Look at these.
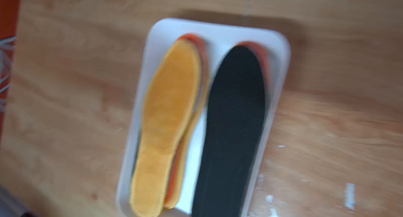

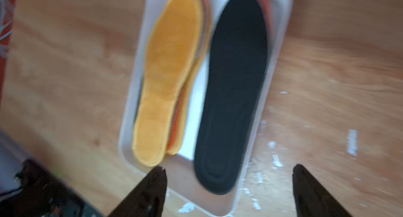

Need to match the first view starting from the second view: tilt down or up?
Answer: up
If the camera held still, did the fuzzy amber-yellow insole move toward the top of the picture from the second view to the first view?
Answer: no
